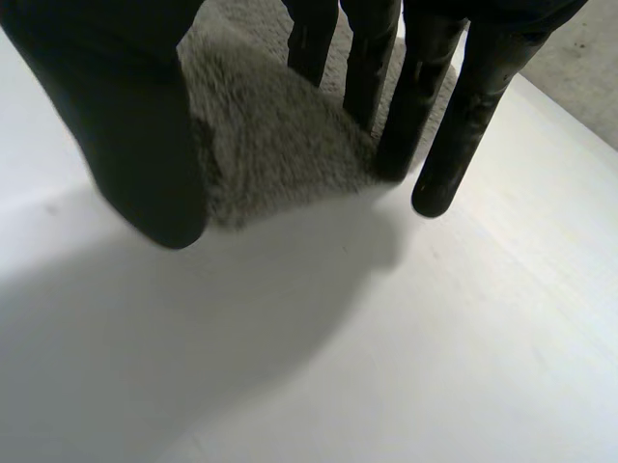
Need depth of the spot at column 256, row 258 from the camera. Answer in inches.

It's roughly 11 in from the lens.

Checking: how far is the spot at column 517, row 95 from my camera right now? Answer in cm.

It's about 56 cm away.

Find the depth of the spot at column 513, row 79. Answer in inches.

Roughly 23 in.

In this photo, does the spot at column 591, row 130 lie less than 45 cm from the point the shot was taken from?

No.

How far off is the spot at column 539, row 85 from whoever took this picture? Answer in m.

About 0.62 m.

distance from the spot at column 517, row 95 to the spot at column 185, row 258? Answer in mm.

Approximately 538 mm.

